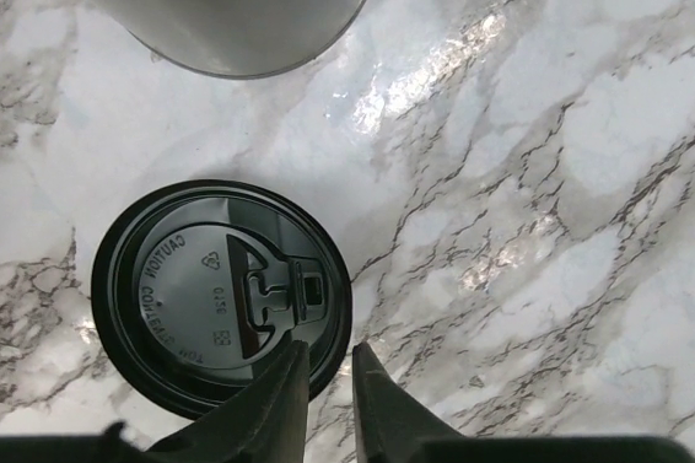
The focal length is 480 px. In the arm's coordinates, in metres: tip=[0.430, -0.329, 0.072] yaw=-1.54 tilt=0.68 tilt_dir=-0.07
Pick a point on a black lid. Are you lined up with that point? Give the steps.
Black lid: pixel (214, 272)
Where the gripper would land if lowered straight down: (325, 321)
Error right in the picture: about -0.040 m
Error up in the picture: about 0.020 m
Picture right, in the arm's axes = (cos(yaw), sin(yaw)) = (cos(-1.54), sin(-1.54)) = (0.031, -1.000)
Picture up, in the arm's axes = (-sin(yaw), cos(yaw)) = (1.000, 0.031)
Move = error right * picture right + error up * picture up = -0.040 * (0.031, -1.000) + 0.020 * (1.000, 0.031) = (0.019, 0.041) m
Target = tip + move = (0.430, -0.329) + (0.019, 0.041) = (0.449, -0.288) m
Length of the move = sqrt(0.019^2 + 0.041^2) = 0.045 m
Lined up (within 0.02 m)? 0.045 >= 0.02, so no
